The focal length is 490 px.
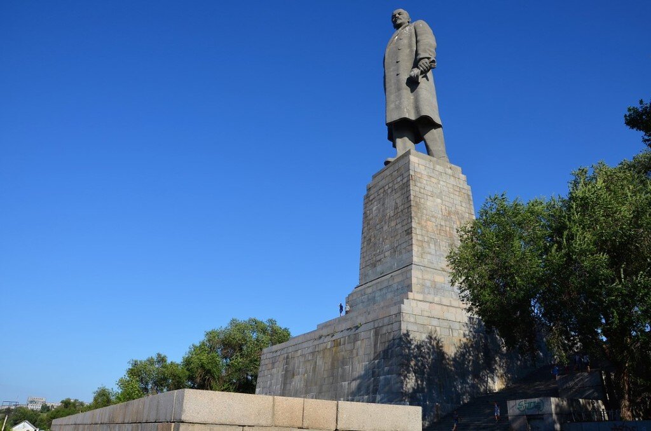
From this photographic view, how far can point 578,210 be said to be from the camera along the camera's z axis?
1334cm

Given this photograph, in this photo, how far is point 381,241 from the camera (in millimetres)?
21344

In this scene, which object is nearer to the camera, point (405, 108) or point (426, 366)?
point (426, 366)

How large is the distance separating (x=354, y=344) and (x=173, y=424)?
37.6 ft

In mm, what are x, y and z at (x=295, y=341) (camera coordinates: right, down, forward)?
(-1315, 5613, 21641)

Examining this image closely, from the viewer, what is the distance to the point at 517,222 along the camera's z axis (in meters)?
14.6

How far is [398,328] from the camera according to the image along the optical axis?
1606 centimetres

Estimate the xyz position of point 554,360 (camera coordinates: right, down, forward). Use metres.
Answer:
(9.06, 5.74, 19.23)

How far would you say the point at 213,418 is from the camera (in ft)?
22.7

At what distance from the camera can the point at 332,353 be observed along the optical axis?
1875 centimetres

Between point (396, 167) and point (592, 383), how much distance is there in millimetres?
12101

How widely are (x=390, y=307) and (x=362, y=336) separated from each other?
1.56 meters

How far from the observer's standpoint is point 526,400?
40.1 feet

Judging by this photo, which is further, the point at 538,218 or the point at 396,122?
the point at 396,122

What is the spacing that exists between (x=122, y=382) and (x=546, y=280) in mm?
45394

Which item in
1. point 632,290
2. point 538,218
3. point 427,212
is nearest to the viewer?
point 632,290

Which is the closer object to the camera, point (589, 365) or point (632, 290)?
point (632, 290)

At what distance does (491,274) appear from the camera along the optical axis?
1420cm

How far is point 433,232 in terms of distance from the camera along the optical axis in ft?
66.5

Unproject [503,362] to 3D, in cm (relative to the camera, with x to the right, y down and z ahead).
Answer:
(653, 541, 1789)

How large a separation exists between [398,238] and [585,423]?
10161 mm

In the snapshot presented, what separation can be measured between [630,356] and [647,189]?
15.6ft

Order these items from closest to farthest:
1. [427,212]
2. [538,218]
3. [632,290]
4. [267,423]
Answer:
[267,423], [632,290], [538,218], [427,212]
